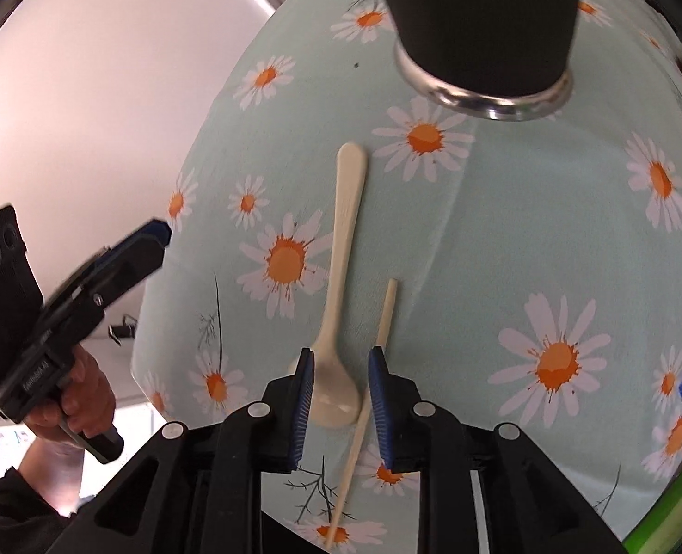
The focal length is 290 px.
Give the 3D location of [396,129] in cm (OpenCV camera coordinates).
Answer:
(2.9, -7.7, 13.1)

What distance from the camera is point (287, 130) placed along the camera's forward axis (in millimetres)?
159

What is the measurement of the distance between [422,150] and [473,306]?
0.255 ft

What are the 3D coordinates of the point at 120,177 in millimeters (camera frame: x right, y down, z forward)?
(-950, -443, 899)

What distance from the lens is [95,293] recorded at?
0.088 metres

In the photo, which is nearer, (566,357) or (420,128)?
(566,357)

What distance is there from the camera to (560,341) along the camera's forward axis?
94 mm

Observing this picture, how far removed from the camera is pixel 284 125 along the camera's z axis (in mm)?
161

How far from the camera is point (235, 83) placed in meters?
0.188

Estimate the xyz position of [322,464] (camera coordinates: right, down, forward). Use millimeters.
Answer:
(-10, 103, 132)

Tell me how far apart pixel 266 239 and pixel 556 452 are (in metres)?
0.192

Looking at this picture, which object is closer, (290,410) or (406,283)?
(290,410)

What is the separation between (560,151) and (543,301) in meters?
0.074

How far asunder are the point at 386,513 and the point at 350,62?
0.273 m

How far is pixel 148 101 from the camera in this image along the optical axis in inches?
32.95

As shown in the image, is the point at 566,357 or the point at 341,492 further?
the point at 341,492

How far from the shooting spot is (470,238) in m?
0.115

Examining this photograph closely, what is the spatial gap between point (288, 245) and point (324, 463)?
0.123 metres

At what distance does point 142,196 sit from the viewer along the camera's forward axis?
3.406ft

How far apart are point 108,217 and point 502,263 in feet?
4.539

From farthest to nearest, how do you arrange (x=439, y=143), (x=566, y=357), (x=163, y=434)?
(x=439, y=143) > (x=566, y=357) > (x=163, y=434)

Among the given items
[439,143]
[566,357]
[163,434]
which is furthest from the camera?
[439,143]

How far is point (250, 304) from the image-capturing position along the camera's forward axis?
15.8 centimetres
